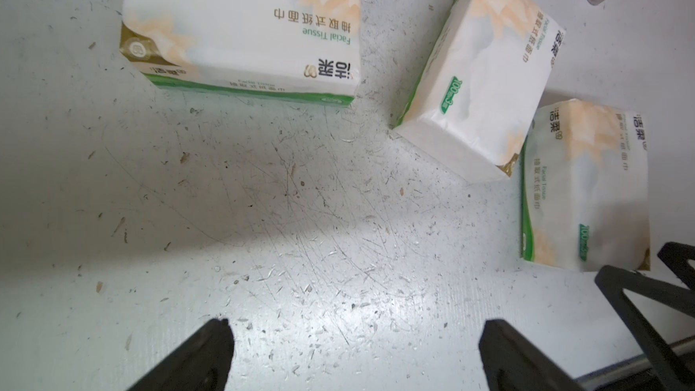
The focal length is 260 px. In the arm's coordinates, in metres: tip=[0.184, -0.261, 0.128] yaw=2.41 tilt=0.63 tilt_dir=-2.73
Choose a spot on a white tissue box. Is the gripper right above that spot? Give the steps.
White tissue box: at (586, 149)
Where the gripper would land: (313, 267)
Gap right in the picture ≈ 0.212 m
Gap up in the picture ≈ 0.087 m
Picture right, in the arm's axes = (cos(yaw), sin(yaw)) = (cos(2.41), sin(2.41)) = (-0.744, 0.668)
Picture up, in the arm's axes = (-sin(yaw), cos(yaw)) = (-0.668, -0.744)
Move = gap right * picture right + gap up * picture up = 0.212 * (-0.744, 0.668) + 0.087 * (-0.668, -0.744) = (-0.216, 0.077) m
Goal = tip + move = (0.184, -0.261) + (-0.216, 0.077) = (-0.032, -0.184) m
Length of the move = sqrt((-0.216)^2 + 0.077^2) = 0.229 m
Lined up (within 0.02 m)? 0.229 >= 0.02, so no
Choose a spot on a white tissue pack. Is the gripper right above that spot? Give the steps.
White tissue pack: at (241, 19)
Where the gripper would land: (313, 267)
Gap right in the picture ≈ -0.051 m
Gap up in the picture ≈ 0.142 m
Picture right, in the arm's axes = (cos(yaw), sin(yaw)) = (cos(2.41), sin(2.41)) = (-0.744, 0.668)
Picture up, in the arm's axes = (-sin(yaw), cos(yaw)) = (-0.668, -0.744)
Move = gap right * picture right + gap up * picture up = -0.051 * (-0.744, 0.668) + 0.142 * (-0.668, -0.744) = (-0.057, -0.140) m
Goal = tip + move = (0.184, -0.261) + (-0.057, -0.140) = (0.127, -0.401) m
Length of the move = sqrt((-0.057)^2 + (-0.140)^2) = 0.151 m
Lined up (within 0.02 m)? 0.151 >= 0.02, so no
